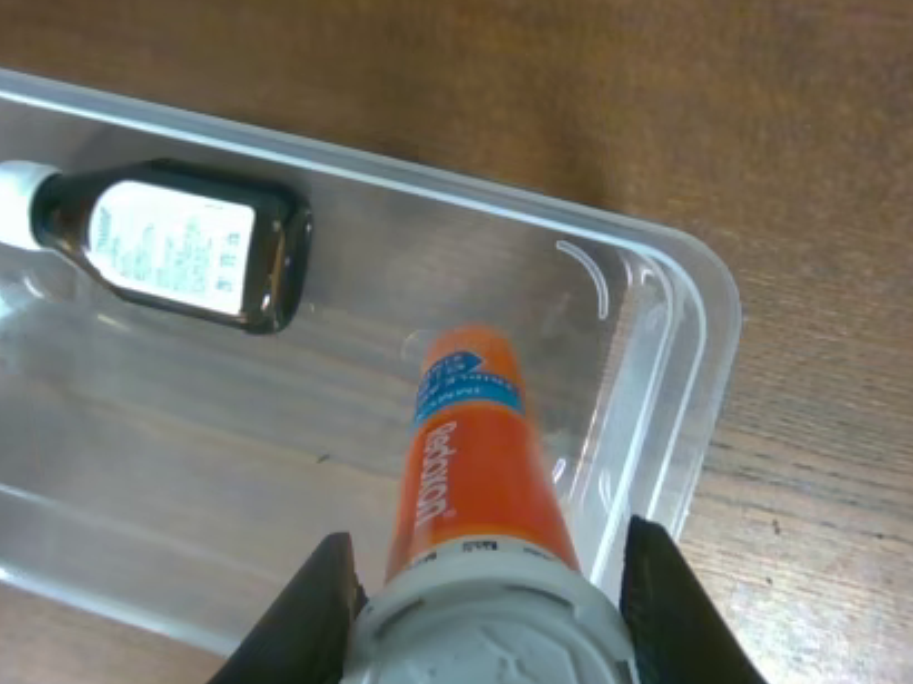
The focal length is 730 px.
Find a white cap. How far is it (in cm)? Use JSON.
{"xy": [12, 181], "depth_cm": 25.0}
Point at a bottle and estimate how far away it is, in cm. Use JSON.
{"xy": [183, 232], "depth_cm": 23.9}
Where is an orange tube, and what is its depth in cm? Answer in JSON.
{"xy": [477, 493], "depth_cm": 9.5}
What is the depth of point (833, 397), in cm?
24.9
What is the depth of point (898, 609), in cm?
25.9
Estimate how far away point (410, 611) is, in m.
0.075
